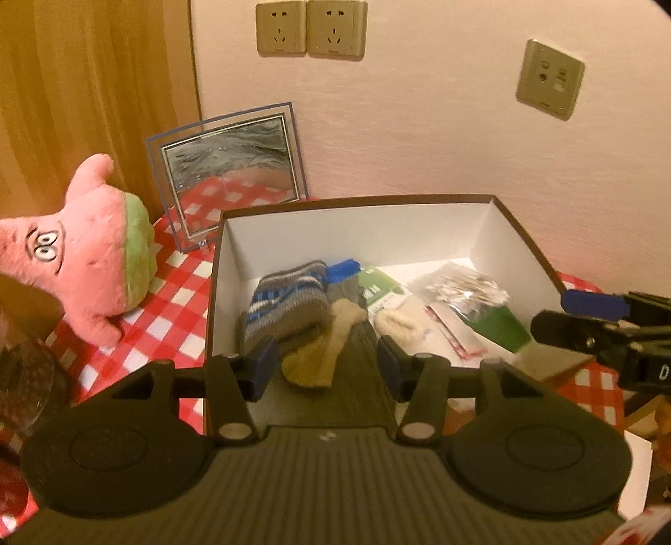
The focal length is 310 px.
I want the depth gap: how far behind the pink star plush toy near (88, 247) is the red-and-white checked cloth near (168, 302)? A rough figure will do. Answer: 109 millimetres.
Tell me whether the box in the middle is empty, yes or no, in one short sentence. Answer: No, the box has several things in it.
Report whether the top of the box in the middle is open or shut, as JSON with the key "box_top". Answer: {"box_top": "open"}
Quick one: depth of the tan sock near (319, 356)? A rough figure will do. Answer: 275 millimetres.
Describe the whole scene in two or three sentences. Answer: An open box with white inner walls sits on a red-and-white checked cloth, holding knitted items, a cream fluffy ring and some plastic packaging. A pink plush toy and a picture frame are to the left of the box, and sockets are mounted on the pale wall behind. Black gripper parts fill the bottom of the view, and another black device reaches in from the right.
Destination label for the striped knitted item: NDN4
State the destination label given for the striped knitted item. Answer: NDN4
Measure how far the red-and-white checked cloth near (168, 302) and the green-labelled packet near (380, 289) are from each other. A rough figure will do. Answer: 273 millimetres.
